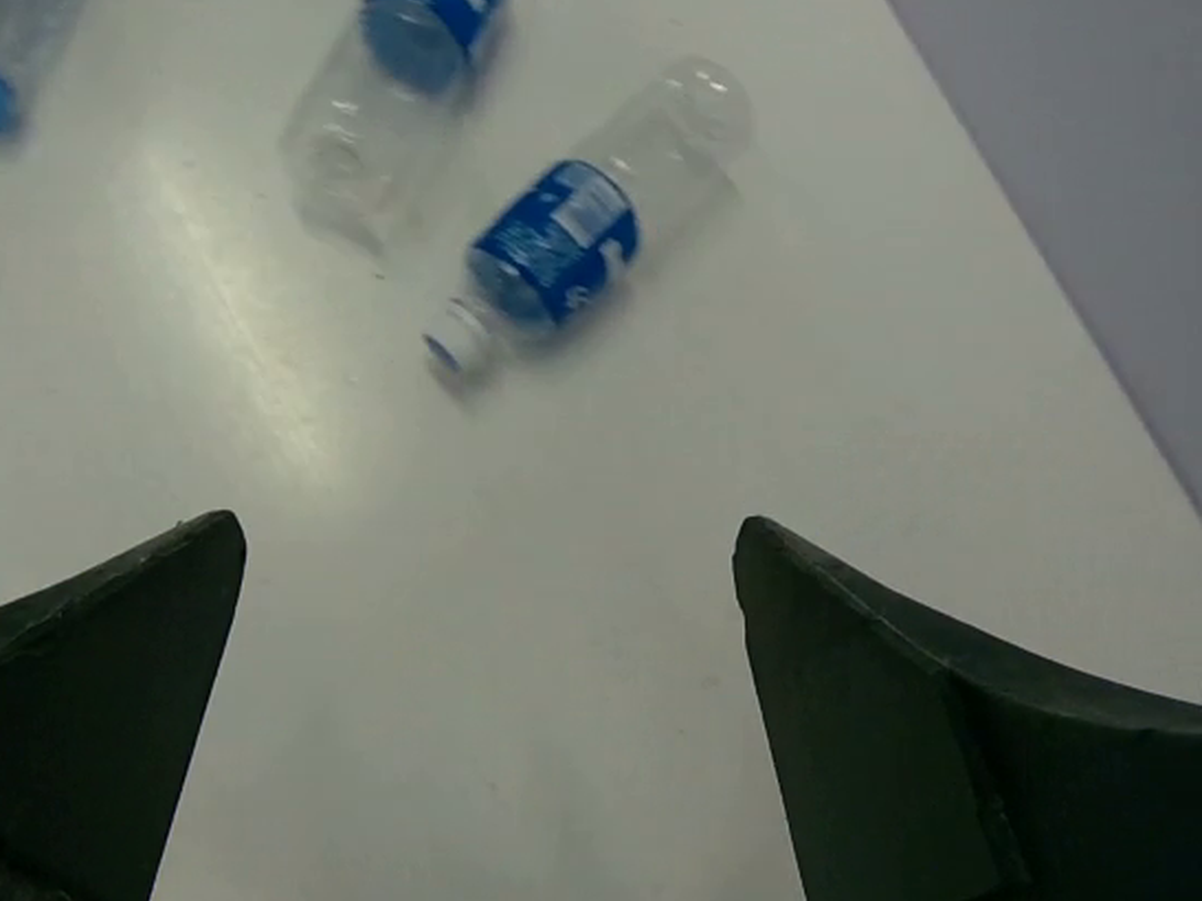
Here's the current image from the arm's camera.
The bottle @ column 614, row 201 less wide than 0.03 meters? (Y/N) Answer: N
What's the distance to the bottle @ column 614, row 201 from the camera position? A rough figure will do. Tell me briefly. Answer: The camera is 0.42 meters from the bottle @ column 614, row 201.
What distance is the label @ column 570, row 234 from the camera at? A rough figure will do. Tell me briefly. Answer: 0.41 meters, roughly.
